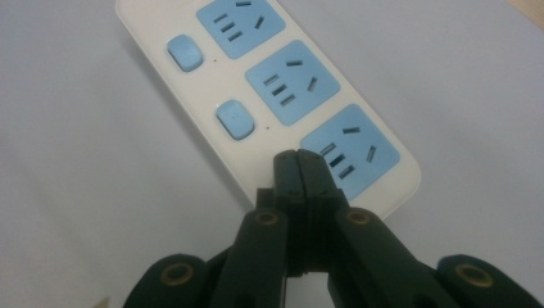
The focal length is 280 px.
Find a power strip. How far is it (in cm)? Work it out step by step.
Position in the image: (268, 99)
Opposite edges: (211, 144), (318, 51)
Apparent size = √((318 - 211)² + (144 - 51)²) = 142 px
Real size ≈ 6.9 cm
Distance = focal length · real size / apparent size = 280 · 6.9 / 142 = 13.6 cm
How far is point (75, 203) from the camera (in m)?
0.145
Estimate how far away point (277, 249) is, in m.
0.061
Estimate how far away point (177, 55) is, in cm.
13.3
